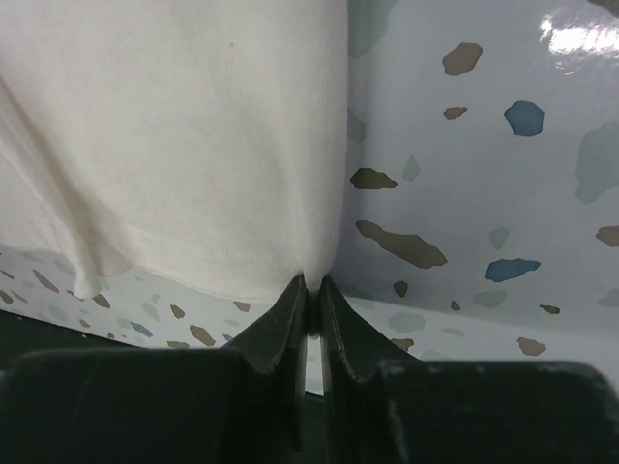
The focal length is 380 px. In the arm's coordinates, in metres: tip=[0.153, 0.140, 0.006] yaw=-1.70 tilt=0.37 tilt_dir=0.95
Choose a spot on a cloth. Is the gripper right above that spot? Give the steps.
Cloth: pixel (172, 130)
Going straight down, the gripper lands at: (313, 283)
Error right in the image ≈ -0.043 m
Error up in the image ≈ 0.060 m
Image right, in the arm's axes = (cos(yaw), sin(yaw)) = (cos(-1.70), sin(-1.70)) = (-0.129, -0.992)
Image up, in the arm's axes = (-sin(yaw), cos(yaw)) = (0.992, -0.129)
Move = error right * image right + error up * image up = -0.043 * (-0.129, -0.992) + 0.060 * (0.992, -0.129) = (0.065, 0.035) m
New position = tip + move = (0.153, 0.140) + (0.065, 0.035) = (0.218, 0.175) m
Length of the move = sqrt(0.065^2 + 0.035^2) = 0.074 m
Lined up (within 0.02 m)? 0.074 >= 0.02, so no
